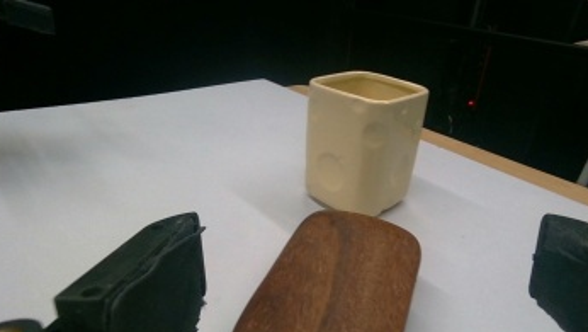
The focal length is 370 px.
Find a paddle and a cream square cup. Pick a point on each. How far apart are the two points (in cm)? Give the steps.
Paddle: at (318, 331), depth ~ 17.5 cm
Cream square cup: at (366, 106), depth ~ 27.1 cm
Offset across the image ~ 13.5 cm
Depth offset = 27.1 - 17.5 = 9.6 cm
Total distance = sqrt(offset across the image**2 + depth offset**2) = sqrt(13.5**2 + 9.6**2) = 16.6 cm
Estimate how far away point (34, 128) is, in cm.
43.8
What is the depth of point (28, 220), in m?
0.295
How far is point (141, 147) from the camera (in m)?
0.424
